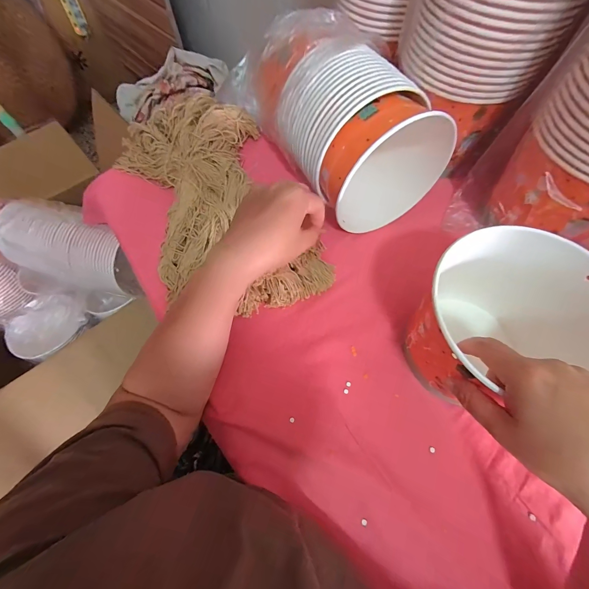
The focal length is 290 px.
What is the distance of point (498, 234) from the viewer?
0.904 feet

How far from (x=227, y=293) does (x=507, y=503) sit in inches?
13.75

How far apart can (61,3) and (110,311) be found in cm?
182.5

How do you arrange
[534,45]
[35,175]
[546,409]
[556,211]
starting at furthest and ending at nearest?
[35,175], [556,211], [534,45], [546,409]

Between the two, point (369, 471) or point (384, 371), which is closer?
point (369, 471)

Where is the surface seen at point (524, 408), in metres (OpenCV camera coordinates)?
(0.153, 0.075, 0.191)

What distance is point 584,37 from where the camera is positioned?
26.2 centimetres

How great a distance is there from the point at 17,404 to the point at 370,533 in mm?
776

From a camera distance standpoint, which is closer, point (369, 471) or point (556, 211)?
point (369, 471)

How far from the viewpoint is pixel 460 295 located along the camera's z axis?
361mm

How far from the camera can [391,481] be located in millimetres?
298

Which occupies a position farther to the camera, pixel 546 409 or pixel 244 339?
pixel 244 339

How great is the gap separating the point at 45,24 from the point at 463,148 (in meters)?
2.215

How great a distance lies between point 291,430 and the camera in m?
0.322

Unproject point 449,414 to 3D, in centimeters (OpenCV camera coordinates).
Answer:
(17.6, 13.6, 32.8)

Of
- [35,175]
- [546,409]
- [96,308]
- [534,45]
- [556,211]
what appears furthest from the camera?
[35,175]

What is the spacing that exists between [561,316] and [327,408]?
0.839 ft

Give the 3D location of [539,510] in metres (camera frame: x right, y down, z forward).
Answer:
(0.244, 0.215, 0.287)

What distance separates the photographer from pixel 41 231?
628mm

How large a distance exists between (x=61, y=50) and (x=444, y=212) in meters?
2.288

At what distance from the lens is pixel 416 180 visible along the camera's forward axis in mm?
393

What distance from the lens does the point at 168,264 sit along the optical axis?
391 mm

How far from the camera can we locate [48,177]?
3.516 feet
